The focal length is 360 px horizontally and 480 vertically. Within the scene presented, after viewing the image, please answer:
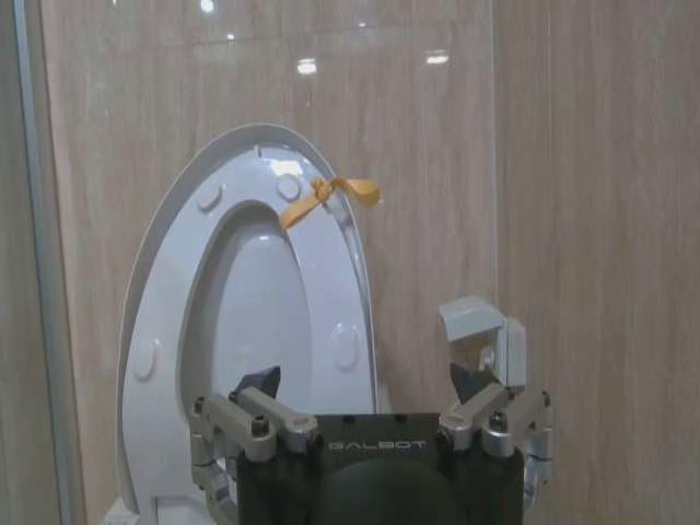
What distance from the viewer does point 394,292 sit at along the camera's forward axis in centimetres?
83.2

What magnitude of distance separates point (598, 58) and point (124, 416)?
2.449 feet

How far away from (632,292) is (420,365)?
0.48 meters

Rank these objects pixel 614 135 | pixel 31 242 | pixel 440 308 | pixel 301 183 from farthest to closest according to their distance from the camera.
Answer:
pixel 31 242
pixel 440 308
pixel 301 183
pixel 614 135

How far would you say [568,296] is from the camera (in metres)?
0.54

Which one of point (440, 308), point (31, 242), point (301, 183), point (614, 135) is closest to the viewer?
point (614, 135)

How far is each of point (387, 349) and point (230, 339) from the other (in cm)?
39.3

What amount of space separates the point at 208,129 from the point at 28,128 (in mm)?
417

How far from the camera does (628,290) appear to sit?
41.4 centimetres

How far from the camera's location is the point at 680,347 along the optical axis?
1.137 feet

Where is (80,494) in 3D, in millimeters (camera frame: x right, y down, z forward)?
(-695, 440, 899)

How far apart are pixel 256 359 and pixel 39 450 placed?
0.70 m

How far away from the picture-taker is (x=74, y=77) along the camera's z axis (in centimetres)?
85.7

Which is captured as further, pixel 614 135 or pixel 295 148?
pixel 295 148

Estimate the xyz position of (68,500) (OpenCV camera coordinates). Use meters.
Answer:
(-0.714, 0.443, 0.885)

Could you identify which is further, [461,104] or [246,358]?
[461,104]

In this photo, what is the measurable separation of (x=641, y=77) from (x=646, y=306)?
0.19 meters

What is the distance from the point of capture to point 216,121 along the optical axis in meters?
0.84

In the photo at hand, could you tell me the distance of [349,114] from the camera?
81.8cm

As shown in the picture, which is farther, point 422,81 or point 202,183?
point 422,81

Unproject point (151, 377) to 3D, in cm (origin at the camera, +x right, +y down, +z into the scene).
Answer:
(-28.9, 12.1, 50.8)

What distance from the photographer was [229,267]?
57.4cm

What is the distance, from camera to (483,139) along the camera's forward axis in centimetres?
80.8
